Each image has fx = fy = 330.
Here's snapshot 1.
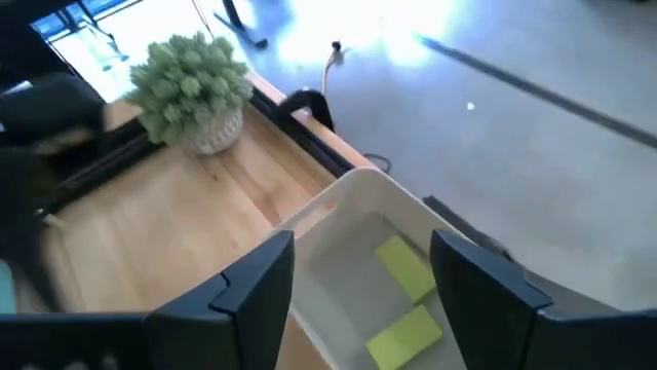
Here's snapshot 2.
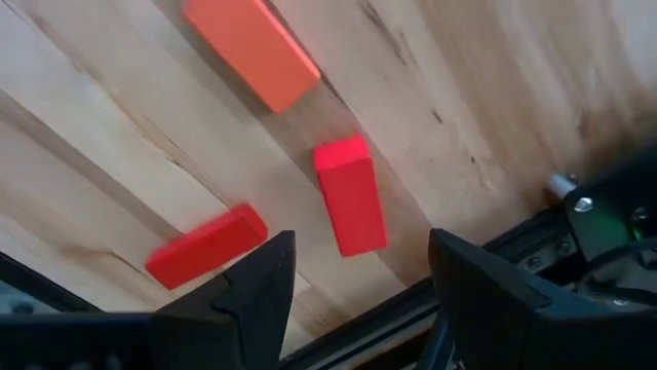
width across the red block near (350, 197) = 2.8 centimetres.
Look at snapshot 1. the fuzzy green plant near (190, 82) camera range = 36.9 centimetres.
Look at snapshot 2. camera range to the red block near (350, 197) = 17.8 centimetres.
